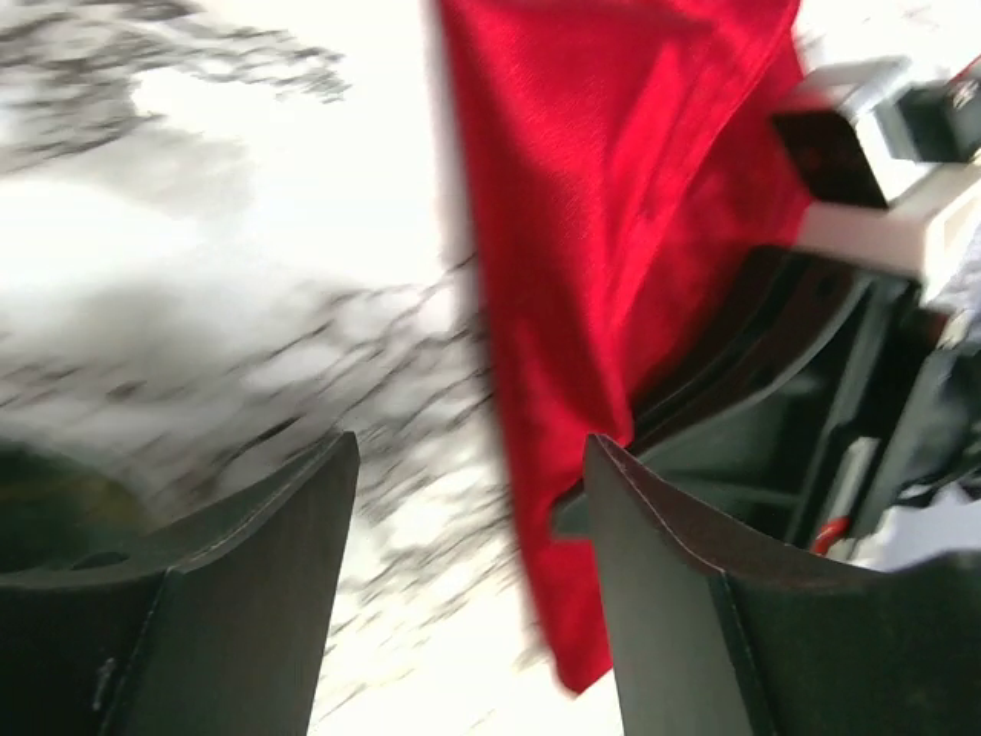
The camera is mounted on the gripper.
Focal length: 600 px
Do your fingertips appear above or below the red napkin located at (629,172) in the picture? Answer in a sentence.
The fingertips appear below the red napkin located at (629,172) in the picture.

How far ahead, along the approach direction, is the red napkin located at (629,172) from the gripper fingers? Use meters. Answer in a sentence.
The remaining forward travel before the fingers are even with the red napkin is 0.062 m.

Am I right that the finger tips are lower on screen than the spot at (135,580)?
No.

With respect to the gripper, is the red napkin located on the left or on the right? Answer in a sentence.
Compared with the jaws, the red napkin is off to the right.

